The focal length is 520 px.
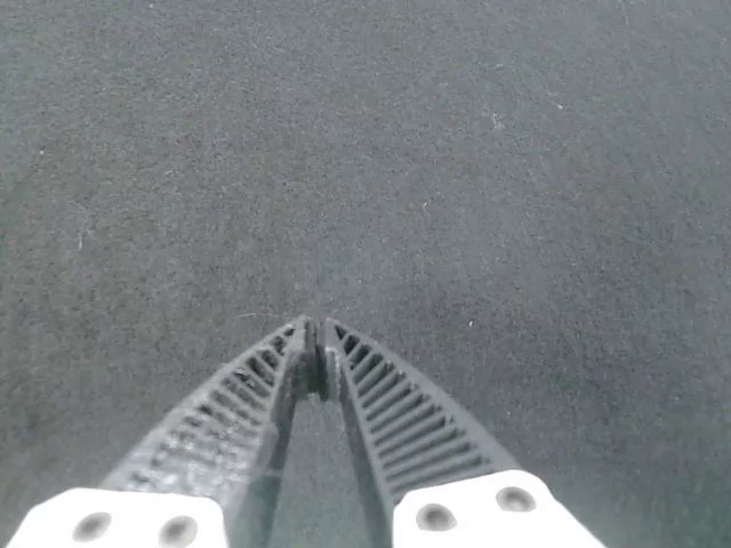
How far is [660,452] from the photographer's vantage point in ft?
0.543

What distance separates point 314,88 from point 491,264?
0.104 m

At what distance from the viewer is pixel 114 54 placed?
22.6 cm

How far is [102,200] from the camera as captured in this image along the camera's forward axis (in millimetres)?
198

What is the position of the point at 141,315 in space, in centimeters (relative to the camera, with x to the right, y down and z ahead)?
(-7.6, 1.7, 18.2)

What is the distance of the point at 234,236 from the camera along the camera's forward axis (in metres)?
0.193

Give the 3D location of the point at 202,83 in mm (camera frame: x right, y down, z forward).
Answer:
(-66, -77, 220)

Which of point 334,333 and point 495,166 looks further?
point 495,166

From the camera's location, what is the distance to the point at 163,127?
21.1 centimetres

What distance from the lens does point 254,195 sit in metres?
0.200

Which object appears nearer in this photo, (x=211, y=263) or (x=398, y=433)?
(x=398, y=433)

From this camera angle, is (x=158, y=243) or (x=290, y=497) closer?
(x=290, y=497)

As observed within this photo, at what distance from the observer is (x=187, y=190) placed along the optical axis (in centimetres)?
20.0

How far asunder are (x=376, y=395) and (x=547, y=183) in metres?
0.135

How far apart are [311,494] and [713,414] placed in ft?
0.436

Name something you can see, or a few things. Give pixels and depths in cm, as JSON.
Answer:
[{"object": "black table", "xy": [514, 137], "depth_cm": 21.1}]

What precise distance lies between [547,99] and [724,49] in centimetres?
8.8

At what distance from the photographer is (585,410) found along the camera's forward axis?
0.170m
